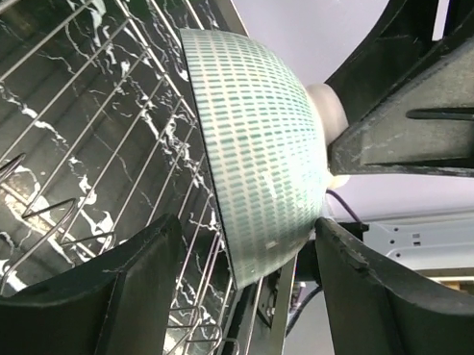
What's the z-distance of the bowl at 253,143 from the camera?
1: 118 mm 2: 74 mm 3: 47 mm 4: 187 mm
1

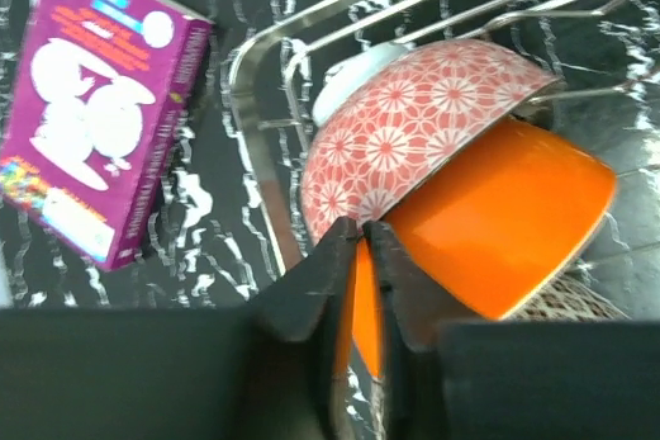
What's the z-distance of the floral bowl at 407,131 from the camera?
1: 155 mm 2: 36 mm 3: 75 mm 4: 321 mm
1

